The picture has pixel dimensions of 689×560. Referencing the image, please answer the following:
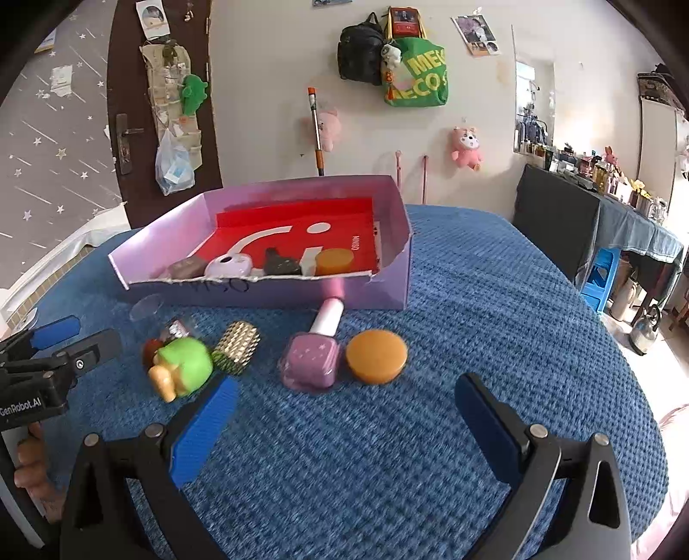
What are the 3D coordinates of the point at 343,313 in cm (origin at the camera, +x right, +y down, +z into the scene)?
(-0.1, 1.2, 21.6)

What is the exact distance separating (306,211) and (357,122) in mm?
1116

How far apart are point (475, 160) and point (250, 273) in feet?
4.492

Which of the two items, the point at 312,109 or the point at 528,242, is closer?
the point at 528,242

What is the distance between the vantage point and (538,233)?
1.090 meters

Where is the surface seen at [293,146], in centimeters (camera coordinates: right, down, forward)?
(-28.8, -84.1, 127.0)

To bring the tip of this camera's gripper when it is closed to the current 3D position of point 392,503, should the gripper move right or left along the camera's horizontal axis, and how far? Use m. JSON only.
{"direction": "right", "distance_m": 0.022}

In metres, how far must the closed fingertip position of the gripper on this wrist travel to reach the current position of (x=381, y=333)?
0.051

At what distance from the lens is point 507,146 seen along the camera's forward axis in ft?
3.636

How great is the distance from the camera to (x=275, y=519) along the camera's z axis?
93mm

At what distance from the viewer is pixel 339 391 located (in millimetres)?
156

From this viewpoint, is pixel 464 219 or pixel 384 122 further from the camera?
pixel 384 122

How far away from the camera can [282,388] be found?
0.159m

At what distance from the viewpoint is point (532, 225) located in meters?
1.141

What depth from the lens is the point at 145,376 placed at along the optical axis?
0.536 feet

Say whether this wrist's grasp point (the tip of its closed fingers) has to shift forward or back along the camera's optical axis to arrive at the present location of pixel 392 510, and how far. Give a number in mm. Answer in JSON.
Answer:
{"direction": "back", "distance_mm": 34}

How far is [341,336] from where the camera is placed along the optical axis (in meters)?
0.195

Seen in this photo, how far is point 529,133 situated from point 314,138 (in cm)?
126.1

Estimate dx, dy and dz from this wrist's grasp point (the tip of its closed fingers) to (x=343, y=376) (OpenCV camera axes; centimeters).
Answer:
(-0.2, 1.3, 3.7)

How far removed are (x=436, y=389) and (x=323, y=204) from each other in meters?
0.311

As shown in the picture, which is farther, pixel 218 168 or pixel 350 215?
pixel 218 168

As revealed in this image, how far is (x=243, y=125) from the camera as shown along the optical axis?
1.196 meters

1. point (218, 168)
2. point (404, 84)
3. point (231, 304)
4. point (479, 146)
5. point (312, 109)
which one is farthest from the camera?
point (218, 168)

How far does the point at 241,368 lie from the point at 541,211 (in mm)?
1488

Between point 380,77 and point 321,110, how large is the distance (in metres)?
0.359

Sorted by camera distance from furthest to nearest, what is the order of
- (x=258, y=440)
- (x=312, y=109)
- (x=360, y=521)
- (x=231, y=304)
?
(x=312, y=109), (x=231, y=304), (x=258, y=440), (x=360, y=521)

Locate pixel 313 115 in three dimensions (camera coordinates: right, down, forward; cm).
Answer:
(-15.3, -89.9, 106.3)
